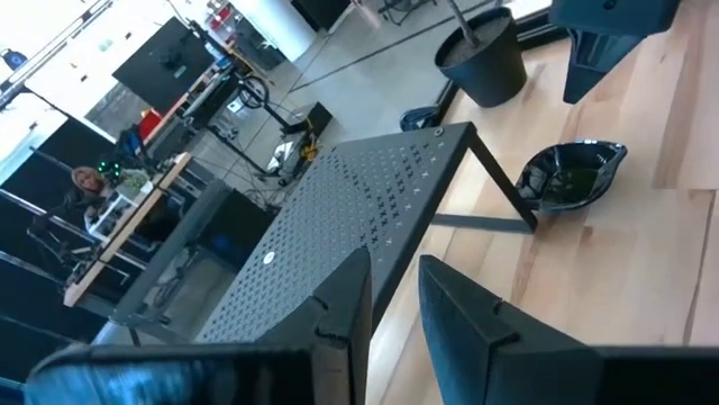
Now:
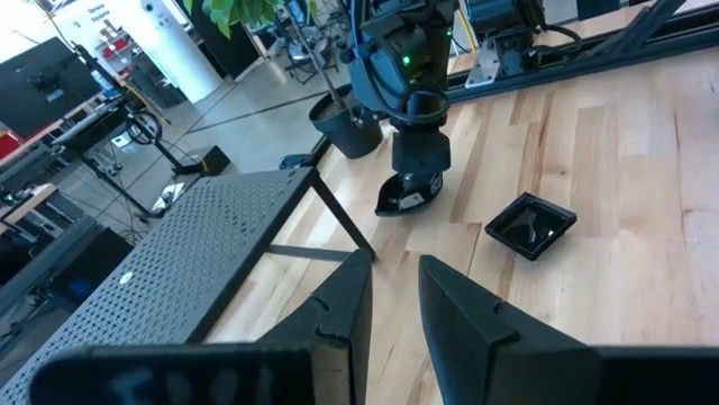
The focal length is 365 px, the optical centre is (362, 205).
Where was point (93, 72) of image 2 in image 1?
[206, 45]
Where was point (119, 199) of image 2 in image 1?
[240, 161]
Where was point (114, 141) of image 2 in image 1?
[229, 107]
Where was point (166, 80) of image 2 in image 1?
[266, 42]
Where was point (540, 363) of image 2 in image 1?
on the gripper
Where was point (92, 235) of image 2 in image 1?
[223, 196]
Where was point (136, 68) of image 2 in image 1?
[240, 34]
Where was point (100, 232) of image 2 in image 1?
[229, 193]
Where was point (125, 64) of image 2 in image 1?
[230, 33]
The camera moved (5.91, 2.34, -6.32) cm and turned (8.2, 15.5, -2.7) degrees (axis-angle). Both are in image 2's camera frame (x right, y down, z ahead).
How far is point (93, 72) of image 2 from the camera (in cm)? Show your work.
Same point in image 1: (206, 45)
Lens distortion: small
Corrected for the turn = (206, 45) rotated by (-8.2, -15.5, 2.7) degrees = (92, 73)
Shift in x = 92 - 93 = -1 px, too small to triangulate
Depth ≈ 265.7 cm
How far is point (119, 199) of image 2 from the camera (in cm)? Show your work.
Same point in image 1: (240, 161)
Lens distortion: small
Corrected for the turn = (240, 161) rotated by (-8.2, -15.5, 2.7) degrees = (119, 202)
Shift in y = 202 - 199 = 3 px, too small to triangulate
Depth ≈ 329.1 cm
